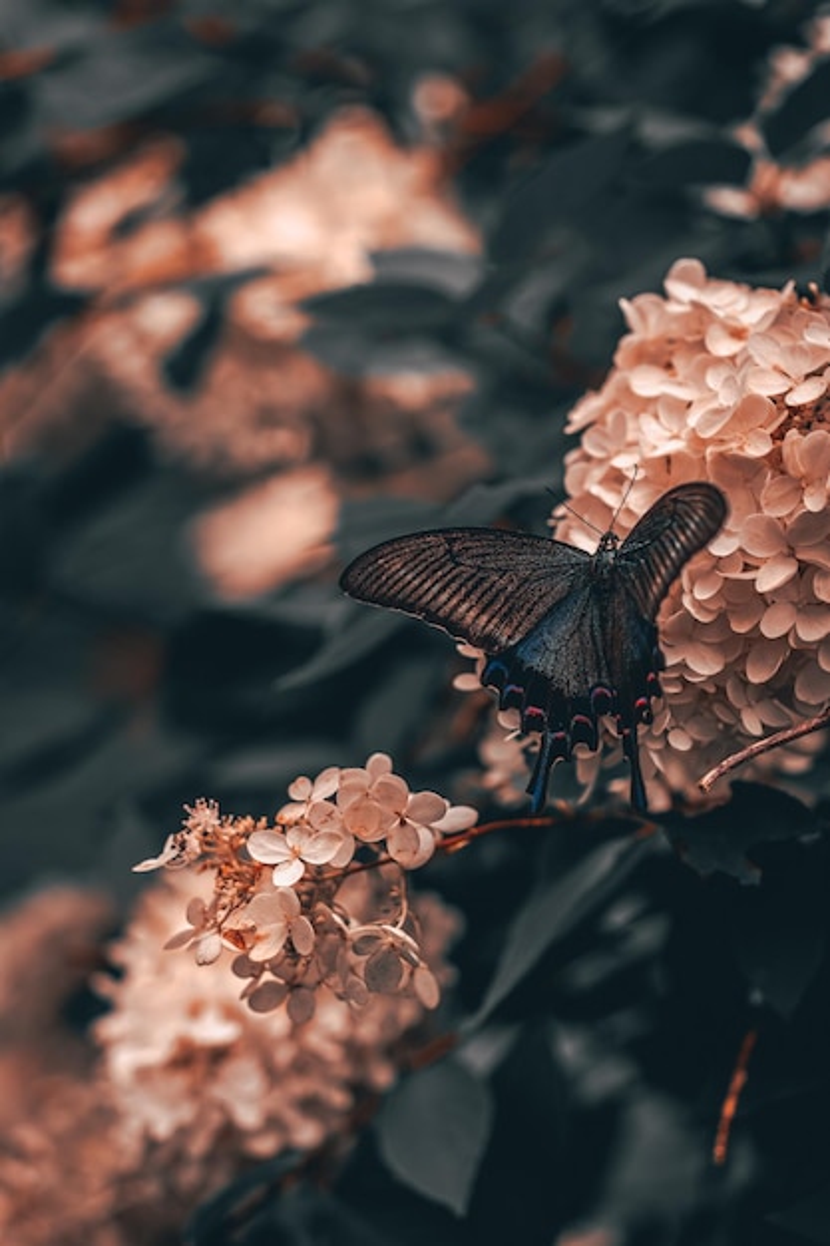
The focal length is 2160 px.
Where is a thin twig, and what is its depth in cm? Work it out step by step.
Location: (733, 1097)
Endpoints: (715, 1163), (751, 1030)
Size in the image = sqrt((751 - 715)**2 + (1163 - 1030)**2) = 138 px
Actual size ~ 2.6 cm
Distance = focal length * actual size / size in the image = 2160 * 2.6 / 138 = 40.7 cm
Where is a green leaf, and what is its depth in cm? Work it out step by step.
Location: (556, 916)
Endpoints: (464, 1028), (625, 840)
Size in the image = sqrt((625 - 464)**2 + (1028 - 840)**2) = 248 px
Actual size ~ 4.6 cm
Distance = focal length * actual size / size in the image = 2160 * 4.6 / 248 = 40.1 cm
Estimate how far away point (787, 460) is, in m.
0.34
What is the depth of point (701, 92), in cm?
56.0
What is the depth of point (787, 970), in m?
0.38
